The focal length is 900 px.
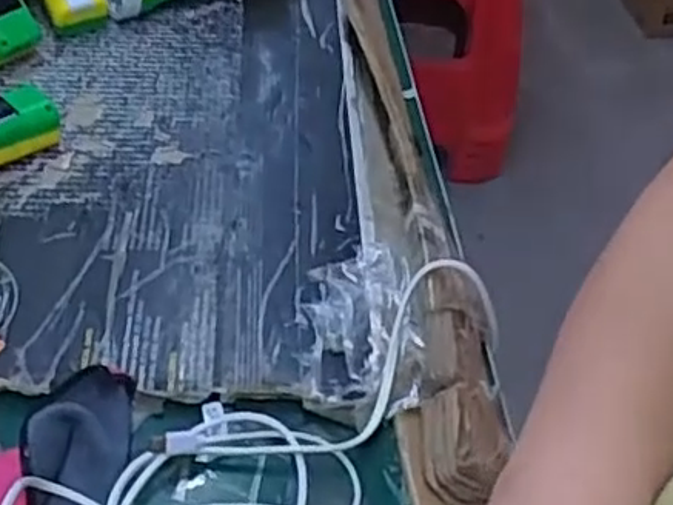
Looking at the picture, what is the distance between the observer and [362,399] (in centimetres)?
45.2

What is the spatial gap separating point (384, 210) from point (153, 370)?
0.181 metres

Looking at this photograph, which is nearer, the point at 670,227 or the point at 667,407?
the point at 667,407

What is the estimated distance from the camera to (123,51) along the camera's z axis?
2.125 ft

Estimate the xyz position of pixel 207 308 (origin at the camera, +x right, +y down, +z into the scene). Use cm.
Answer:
(-7.0, 3.0, 48.3)

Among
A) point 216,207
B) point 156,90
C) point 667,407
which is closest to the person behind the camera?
point 667,407

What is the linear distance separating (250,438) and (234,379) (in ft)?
0.103

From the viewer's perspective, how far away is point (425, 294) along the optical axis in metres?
0.463

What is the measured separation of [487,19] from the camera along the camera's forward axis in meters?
1.562

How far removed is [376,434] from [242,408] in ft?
0.223

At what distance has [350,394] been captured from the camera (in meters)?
0.454

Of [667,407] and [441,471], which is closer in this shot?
[667,407]

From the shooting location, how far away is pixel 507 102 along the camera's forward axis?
5.434 feet

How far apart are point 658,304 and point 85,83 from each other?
41.8cm

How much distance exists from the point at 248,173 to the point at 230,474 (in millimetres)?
199

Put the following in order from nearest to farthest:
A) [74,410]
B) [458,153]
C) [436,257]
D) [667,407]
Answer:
[667,407] → [74,410] → [436,257] → [458,153]

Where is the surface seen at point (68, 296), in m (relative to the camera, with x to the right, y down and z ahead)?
(-0.146, 0.024, 0.483)

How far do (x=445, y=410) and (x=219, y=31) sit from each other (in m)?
0.373

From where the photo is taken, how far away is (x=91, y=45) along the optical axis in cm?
65.5

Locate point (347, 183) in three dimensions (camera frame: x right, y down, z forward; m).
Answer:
(0.006, -0.042, 0.553)

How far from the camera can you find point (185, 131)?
0.594 meters

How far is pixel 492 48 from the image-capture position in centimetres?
159.3

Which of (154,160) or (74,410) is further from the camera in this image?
(154,160)
